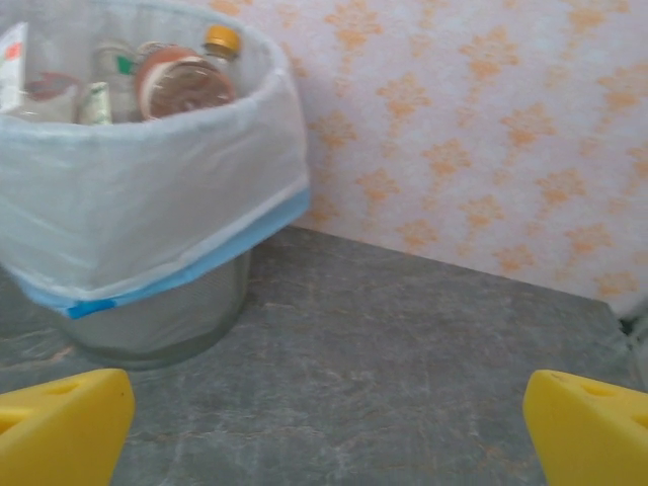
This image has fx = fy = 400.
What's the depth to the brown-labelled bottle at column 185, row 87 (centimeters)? 24.0 cm
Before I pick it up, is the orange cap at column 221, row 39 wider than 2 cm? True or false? true
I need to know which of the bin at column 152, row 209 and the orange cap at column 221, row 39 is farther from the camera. the orange cap
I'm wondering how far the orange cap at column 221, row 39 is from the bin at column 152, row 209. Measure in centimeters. 19.5 cm
